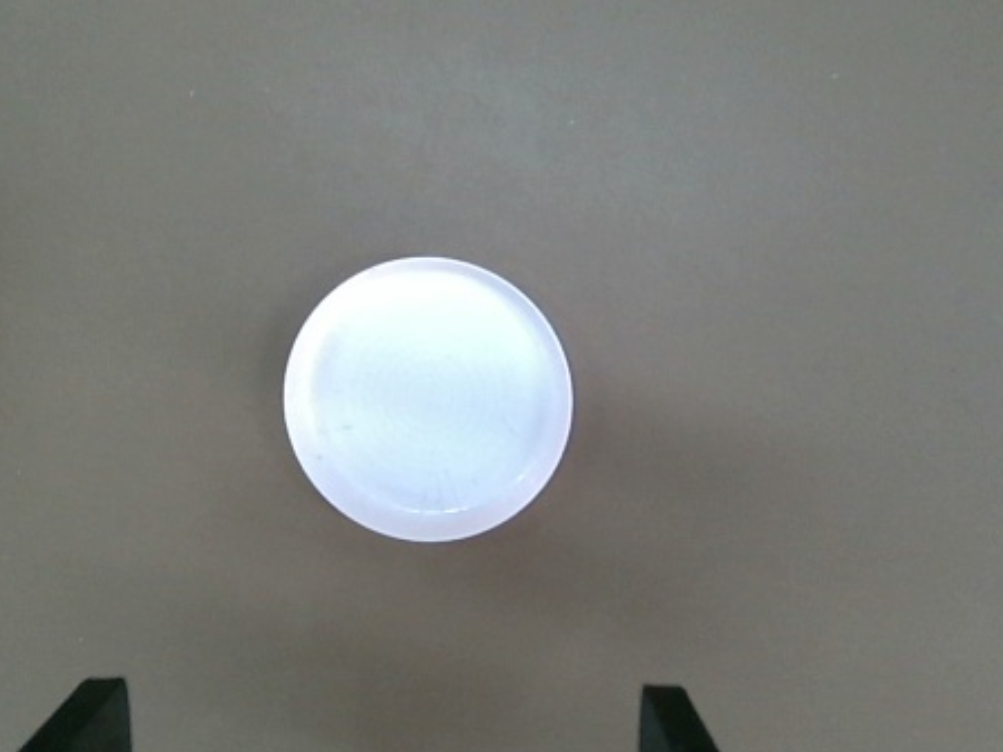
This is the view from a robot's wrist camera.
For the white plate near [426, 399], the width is 186 mm.
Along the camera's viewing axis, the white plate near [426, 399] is 564 mm out.
